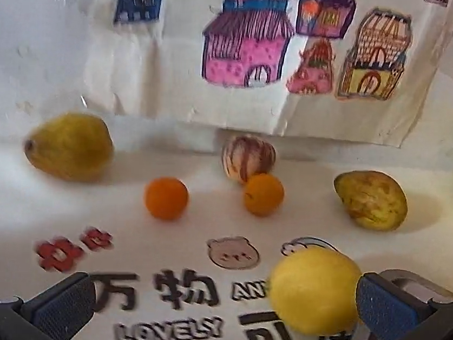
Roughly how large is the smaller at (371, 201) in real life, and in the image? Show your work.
Real size ≈ 5.3 cm
Edge pixels: (371, 170), (371, 230)
Apparent size = 230 - 170 = 60 px
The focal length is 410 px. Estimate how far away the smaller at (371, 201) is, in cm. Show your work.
Depth = focal length · real size / apparent size = 410 · 5.3 / 60 = 36.2 cm
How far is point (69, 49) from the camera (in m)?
0.306
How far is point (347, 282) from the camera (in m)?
0.227
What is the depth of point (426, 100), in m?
0.440
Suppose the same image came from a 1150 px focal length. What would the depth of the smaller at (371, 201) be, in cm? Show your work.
Depth = focal length · real size / apparent size = 1150 · 5.3 / 60 = 101.6 cm
